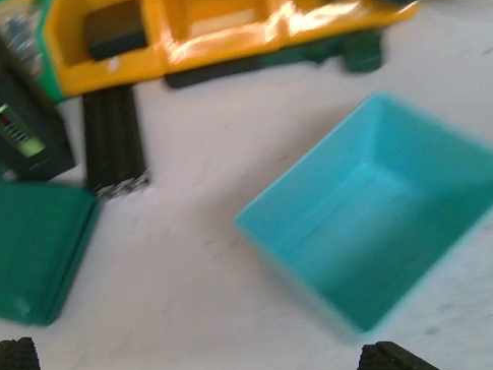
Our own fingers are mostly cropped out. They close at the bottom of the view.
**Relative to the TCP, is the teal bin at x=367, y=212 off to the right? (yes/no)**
Yes

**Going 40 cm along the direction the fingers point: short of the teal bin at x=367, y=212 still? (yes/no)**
No

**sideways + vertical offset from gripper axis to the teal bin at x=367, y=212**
Right: 12.8 cm / down: 5.2 cm

